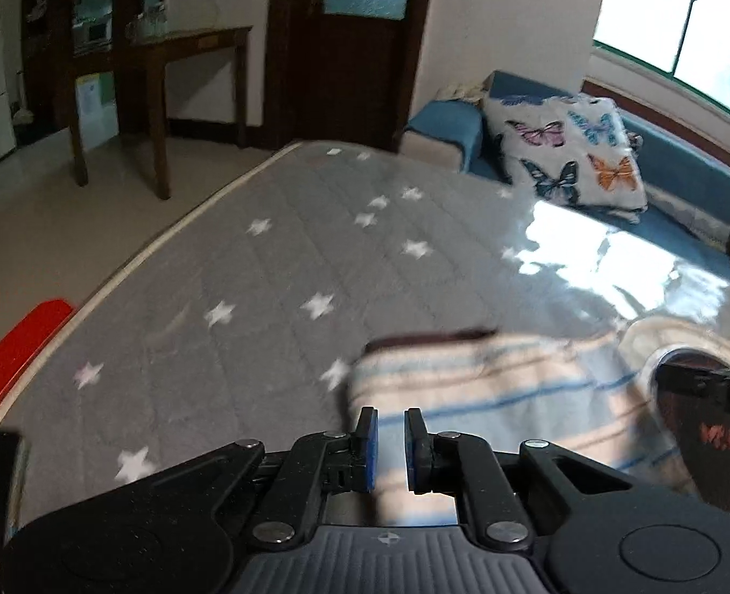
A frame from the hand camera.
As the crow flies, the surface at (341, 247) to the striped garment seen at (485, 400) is 20.3 centimetres.
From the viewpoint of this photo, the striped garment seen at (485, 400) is 22.5 centimetres away.
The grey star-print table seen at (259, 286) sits 32.0 centimetres from the camera.
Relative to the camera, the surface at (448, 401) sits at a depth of 22.3 centimetres.
